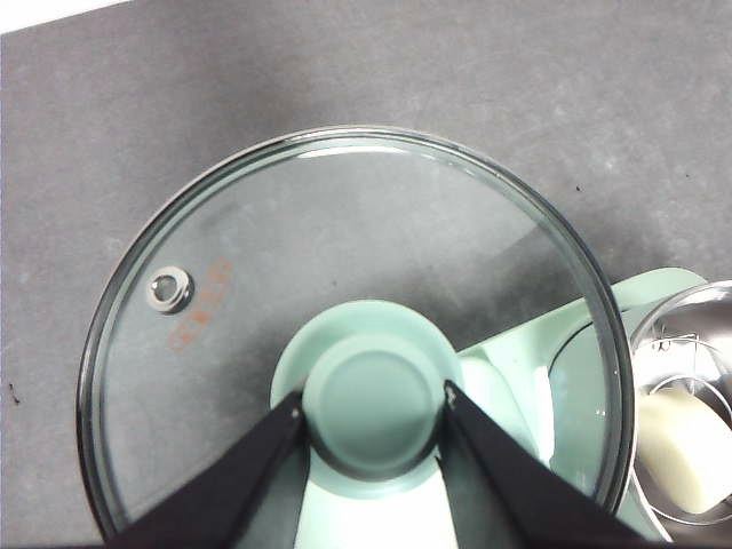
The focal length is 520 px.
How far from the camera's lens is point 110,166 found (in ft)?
1.329

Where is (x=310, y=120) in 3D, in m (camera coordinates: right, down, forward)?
(-0.054, -0.129, 0.435)

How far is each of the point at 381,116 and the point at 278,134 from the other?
8.8 centimetres

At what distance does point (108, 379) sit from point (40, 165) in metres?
0.333

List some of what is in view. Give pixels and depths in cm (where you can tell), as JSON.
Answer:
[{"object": "glass lid", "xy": [344, 297]}, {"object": "plain cream bun", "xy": [686, 447], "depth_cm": 27.4}]

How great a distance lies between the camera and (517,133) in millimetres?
452

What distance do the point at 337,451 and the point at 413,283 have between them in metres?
0.310

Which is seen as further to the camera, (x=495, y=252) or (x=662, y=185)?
(x=662, y=185)

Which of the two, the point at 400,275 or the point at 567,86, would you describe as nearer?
the point at 400,275

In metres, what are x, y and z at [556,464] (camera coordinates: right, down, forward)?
(0.059, 0.062, 0.169)

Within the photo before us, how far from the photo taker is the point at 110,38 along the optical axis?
432mm

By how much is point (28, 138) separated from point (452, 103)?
34.2 centimetres

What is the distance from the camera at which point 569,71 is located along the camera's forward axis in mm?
473

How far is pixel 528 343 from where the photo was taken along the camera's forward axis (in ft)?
1.154

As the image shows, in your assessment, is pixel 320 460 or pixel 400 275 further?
pixel 400 275

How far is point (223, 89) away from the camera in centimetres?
43.2

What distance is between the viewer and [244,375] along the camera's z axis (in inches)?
15.63

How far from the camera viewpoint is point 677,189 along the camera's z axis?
1.497ft
